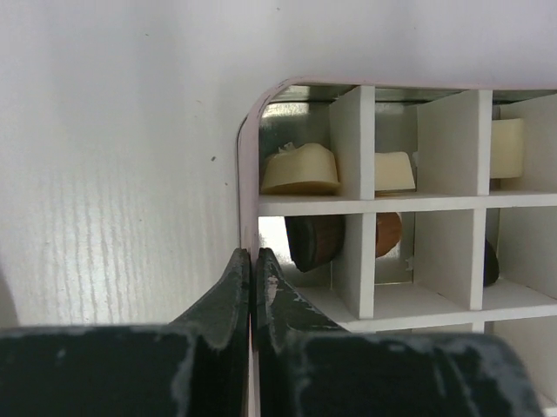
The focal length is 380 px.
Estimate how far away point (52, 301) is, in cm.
17.3
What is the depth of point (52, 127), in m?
0.165
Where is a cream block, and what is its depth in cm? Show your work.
Pixel: (506, 138)
Opposite edges: (506, 120), (506, 177)
Size in the image = 177 - 120 = 57 px
Physical size ≈ 2.6 cm
Depth = focal length × physical size / size in the image = 380 × 2.6 / 57 = 17.3 cm
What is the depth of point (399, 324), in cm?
14.8
